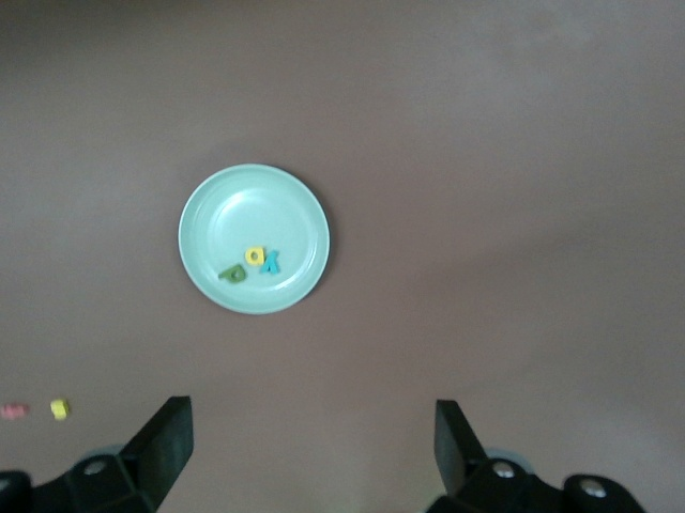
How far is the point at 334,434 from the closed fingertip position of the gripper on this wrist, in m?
0.514

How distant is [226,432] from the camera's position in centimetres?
62.8

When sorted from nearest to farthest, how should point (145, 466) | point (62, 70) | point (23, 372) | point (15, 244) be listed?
point (145, 466)
point (62, 70)
point (15, 244)
point (23, 372)

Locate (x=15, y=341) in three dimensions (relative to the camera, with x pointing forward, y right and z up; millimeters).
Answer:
(590, -474, -120)

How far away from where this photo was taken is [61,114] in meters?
0.530

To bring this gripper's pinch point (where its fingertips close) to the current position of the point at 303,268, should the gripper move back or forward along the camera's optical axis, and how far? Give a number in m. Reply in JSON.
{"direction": "forward", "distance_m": 0.407}

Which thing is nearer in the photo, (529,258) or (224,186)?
(224,186)

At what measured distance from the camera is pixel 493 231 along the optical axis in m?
0.574

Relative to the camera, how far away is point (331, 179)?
21.84 inches

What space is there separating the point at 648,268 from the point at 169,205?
68.0 centimetres

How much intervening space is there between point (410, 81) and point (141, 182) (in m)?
0.378

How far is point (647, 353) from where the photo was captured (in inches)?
24.33

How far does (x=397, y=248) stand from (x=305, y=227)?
0.427ft

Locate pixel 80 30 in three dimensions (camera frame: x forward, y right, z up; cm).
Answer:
(51.0, -32.9, 28.4)

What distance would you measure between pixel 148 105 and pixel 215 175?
0.426 ft

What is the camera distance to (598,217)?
0.574 meters

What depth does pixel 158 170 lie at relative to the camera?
1.795 ft

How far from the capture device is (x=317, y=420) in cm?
62.7

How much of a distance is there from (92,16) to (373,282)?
491 mm

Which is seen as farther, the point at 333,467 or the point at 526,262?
the point at 333,467

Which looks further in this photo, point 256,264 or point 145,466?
point 256,264

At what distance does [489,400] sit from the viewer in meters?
0.628

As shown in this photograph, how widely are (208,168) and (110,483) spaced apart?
1.630 feet

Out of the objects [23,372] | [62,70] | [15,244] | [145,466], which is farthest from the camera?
[23,372]

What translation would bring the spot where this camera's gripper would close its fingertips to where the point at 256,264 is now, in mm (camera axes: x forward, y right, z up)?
(408, -112, 51)

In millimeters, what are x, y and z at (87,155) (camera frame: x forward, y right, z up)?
(541, -340, 136)

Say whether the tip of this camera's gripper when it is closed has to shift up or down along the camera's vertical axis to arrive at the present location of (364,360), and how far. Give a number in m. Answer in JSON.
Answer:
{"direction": "down", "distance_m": 0.091}
